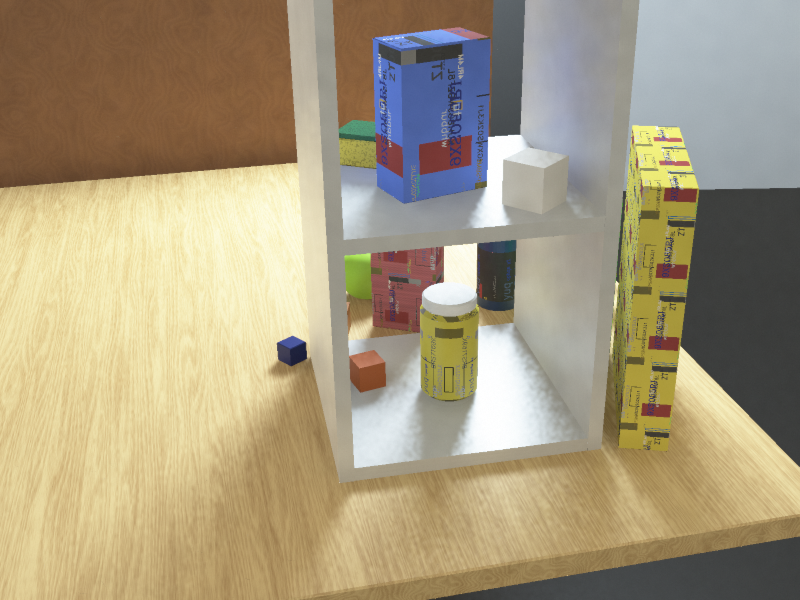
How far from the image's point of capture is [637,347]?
106.5cm

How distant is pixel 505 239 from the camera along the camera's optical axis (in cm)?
98.7

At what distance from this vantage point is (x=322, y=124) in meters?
0.90

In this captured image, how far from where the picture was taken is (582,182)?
1051mm

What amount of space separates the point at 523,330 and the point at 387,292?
193 mm

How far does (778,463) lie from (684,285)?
0.24 m

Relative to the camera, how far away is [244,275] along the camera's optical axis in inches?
61.50

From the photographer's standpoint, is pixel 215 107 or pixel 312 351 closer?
pixel 312 351

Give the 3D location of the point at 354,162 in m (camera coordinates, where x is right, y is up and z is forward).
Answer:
(-0.052, 0.158, 1.145)

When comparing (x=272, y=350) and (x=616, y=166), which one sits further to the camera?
(x=272, y=350)

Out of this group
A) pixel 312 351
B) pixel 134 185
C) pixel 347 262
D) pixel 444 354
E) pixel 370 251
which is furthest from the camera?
pixel 134 185

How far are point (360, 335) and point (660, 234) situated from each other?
502 millimetres

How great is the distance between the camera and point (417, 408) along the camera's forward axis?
117.6 centimetres

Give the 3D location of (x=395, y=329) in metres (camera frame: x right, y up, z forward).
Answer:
(-0.006, -0.041, 1.391)

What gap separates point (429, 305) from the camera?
1.14 meters

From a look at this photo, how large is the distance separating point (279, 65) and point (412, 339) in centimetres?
85.7

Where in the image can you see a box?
[652, 284]

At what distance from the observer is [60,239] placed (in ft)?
5.61
